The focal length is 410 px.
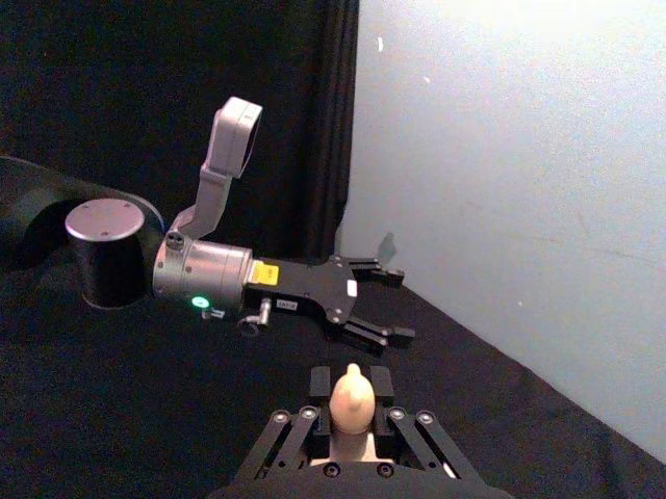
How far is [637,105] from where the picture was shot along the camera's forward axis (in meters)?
0.411

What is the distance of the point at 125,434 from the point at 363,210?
0.691 metres

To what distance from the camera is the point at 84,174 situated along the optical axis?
85.9 centimetres

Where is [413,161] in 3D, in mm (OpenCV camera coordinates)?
(154, -164, 762)

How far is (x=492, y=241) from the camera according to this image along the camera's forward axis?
1.936 ft

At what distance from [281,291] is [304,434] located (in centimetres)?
23.2

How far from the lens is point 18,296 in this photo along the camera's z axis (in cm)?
53.9

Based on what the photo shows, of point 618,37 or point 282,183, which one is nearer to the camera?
point 618,37

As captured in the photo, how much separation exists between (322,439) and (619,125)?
1.537ft

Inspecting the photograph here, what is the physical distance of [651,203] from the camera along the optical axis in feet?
1.315

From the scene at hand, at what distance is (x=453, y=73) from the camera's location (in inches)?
25.78

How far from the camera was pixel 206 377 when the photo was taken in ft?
1.438

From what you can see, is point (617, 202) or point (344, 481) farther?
point (617, 202)

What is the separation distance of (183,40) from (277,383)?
75.4 cm

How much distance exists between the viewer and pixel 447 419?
0.414m

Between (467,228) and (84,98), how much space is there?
2.563ft

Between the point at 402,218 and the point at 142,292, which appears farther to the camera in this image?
the point at 402,218

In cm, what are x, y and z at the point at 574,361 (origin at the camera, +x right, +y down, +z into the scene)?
(28.6, 13.1, 47.6)

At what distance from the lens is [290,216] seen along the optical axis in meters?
1.048

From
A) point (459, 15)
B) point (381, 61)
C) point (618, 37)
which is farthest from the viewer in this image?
point (381, 61)

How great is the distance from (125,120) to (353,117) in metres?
0.502

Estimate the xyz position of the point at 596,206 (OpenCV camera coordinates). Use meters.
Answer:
(0.295, -0.048, 0.450)

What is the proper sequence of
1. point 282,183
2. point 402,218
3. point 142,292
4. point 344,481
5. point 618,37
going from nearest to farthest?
point 344,481, point 142,292, point 618,37, point 402,218, point 282,183
